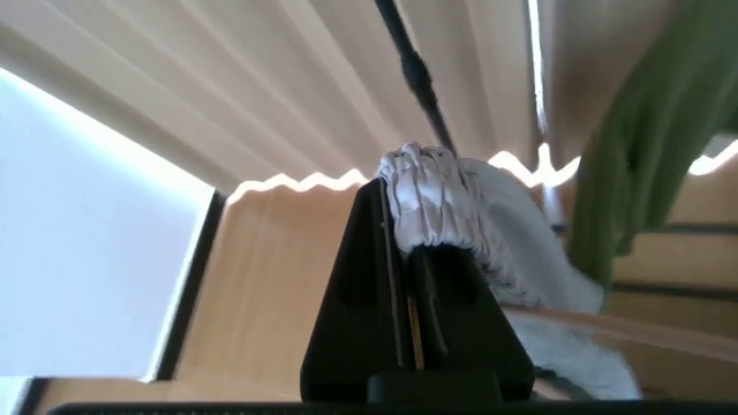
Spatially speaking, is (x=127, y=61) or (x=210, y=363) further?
(x=210, y=363)

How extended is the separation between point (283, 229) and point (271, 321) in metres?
0.360

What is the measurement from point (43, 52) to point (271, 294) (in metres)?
1.004

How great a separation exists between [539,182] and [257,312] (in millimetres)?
1130

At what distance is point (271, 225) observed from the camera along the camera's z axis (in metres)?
1.578

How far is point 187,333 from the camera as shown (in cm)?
162.1

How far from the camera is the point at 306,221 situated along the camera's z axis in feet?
4.913

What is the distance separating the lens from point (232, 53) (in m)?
0.793

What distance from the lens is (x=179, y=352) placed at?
1.605 m

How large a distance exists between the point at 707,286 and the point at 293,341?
1227mm

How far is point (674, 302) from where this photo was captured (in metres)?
0.904

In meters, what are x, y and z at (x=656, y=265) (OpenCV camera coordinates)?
(0.749, 0.151, 0.945)

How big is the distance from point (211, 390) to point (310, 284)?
0.598 metres

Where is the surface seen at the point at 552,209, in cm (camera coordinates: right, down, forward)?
(55.6, 0.7, 109.9)

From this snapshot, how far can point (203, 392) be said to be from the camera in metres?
1.480

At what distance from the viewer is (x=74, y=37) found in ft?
2.655

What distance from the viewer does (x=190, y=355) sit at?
1.577 m

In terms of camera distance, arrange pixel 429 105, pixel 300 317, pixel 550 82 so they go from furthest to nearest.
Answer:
pixel 300 317, pixel 550 82, pixel 429 105

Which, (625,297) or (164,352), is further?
(164,352)

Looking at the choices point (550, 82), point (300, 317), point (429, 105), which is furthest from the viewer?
point (300, 317)

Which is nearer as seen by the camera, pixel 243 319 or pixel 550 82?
pixel 550 82

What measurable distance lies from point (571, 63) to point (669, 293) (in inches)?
24.96

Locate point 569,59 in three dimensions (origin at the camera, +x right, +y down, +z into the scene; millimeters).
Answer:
(400, -288, 725)
